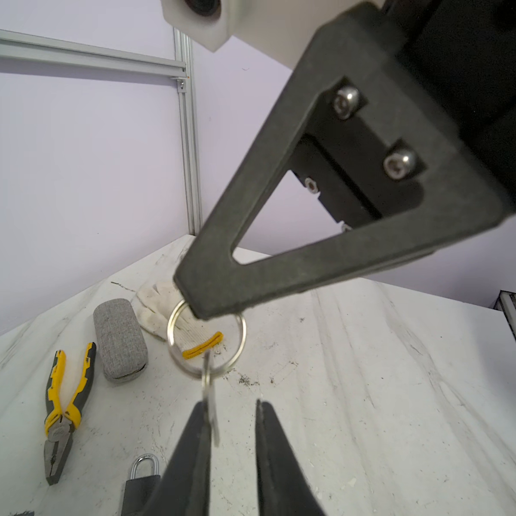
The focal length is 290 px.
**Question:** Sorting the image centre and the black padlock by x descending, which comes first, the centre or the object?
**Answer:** the centre

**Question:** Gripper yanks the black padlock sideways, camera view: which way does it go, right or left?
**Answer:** right

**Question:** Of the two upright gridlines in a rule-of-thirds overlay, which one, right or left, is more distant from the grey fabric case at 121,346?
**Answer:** right

